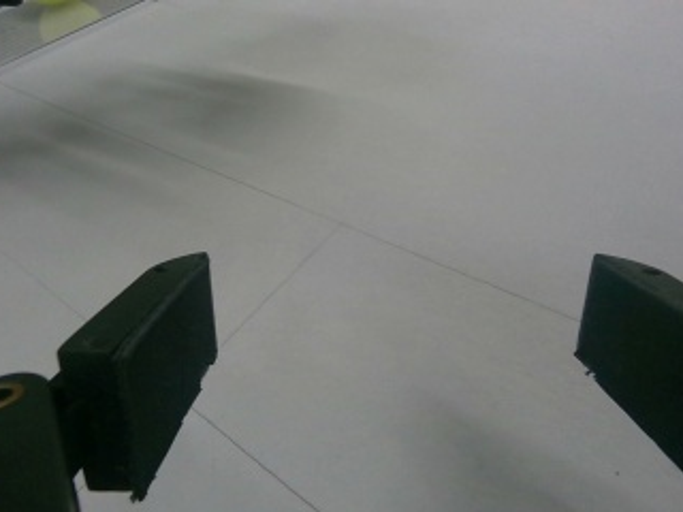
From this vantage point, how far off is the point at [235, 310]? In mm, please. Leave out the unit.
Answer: 176
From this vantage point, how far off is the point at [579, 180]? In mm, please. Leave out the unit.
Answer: 197
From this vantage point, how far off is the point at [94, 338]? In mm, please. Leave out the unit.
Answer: 69
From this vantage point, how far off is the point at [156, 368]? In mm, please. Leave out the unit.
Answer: 76
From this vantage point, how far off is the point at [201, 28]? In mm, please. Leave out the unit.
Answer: 380
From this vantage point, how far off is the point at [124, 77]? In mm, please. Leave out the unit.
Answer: 335
